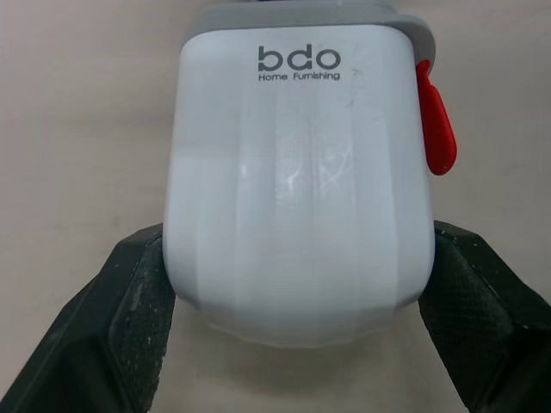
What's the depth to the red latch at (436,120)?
around 3.3 inches
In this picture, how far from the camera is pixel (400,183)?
around 2.8 inches
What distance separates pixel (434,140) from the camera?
around 3.4 inches
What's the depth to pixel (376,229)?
around 2.7 inches
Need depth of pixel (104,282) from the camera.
around 2.5 inches
